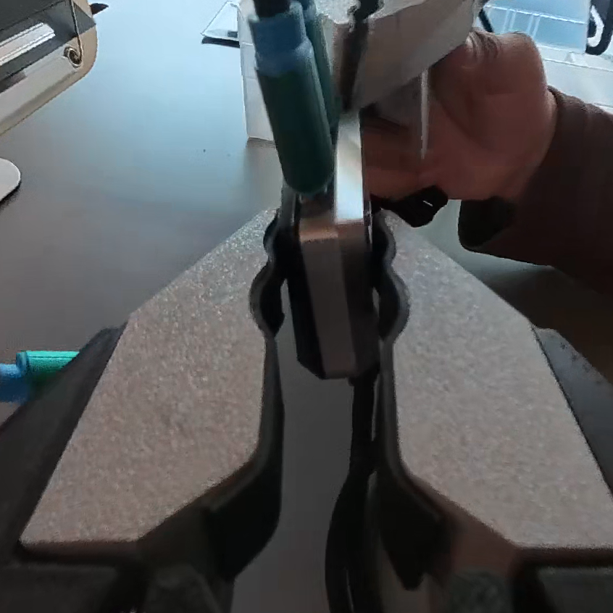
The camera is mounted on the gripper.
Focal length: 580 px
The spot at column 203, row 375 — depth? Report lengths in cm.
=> 8.7 centimetres
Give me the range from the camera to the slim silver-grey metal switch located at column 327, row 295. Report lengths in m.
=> 0.118 metres
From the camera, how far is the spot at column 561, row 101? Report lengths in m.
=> 0.297 metres
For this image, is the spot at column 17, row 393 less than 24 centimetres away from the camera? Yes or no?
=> yes
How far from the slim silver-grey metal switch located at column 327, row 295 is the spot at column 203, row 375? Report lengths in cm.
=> 3.9 centimetres
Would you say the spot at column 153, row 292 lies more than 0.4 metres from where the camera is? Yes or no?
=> no
